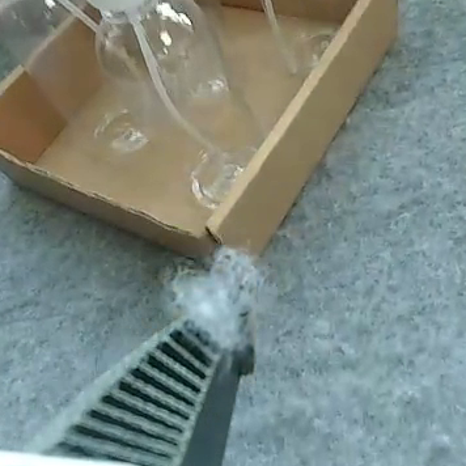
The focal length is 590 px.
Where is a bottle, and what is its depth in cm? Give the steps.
Pixel: (153, 25)
Edges: (103, 67), (197, 5)
Span in the image = √((197 - 103)² + (67 - 5)²) = 113 px
True span ≈ 3.9 cm
Distance = focal length × true span / span in the image = 590 × 3.9 / 113 = 20.4 cm
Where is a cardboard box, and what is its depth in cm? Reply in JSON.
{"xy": [142, 195], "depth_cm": 27.2}
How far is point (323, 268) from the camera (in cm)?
22.8
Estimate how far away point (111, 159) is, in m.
0.290
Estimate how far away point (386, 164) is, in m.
0.248
